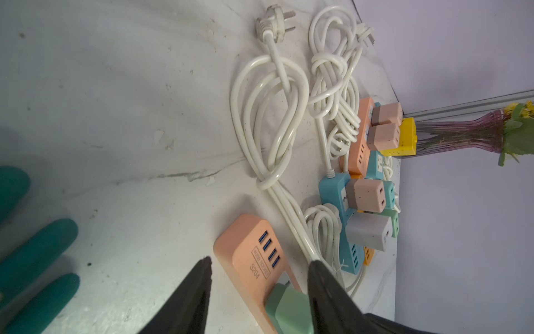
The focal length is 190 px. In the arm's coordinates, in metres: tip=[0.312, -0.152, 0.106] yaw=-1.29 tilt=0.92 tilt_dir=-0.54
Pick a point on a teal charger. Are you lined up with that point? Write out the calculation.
Teal charger: pixel (332, 191)
Spot straight below the gripper: (190, 236)
Error right in the picture: about 0.206 m
Error up in the picture: about 0.030 m
Picture right, in the arm's axes = (cos(yaw), sin(yaw)) = (cos(-1.29), sin(-1.29)) = (0.277, -0.961)
Picture up, in the arm's axes = (-sin(yaw), cos(yaw)) = (0.961, 0.277)
Move = error right * picture right + error up * picture up = 0.206 * (0.277, -0.961) + 0.030 * (0.961, 0.277) = (0.086, -0.190) m
Target = tip + move = (0.312, -0.152) + (0.086, -0.190) = (0.398, -0.342) m
Length of the move = sqrt(0.086^2 + (-0.190)^2) = 0.209 m
Lined up (within 0.02 m)? 0.209 >= 0.02, so no
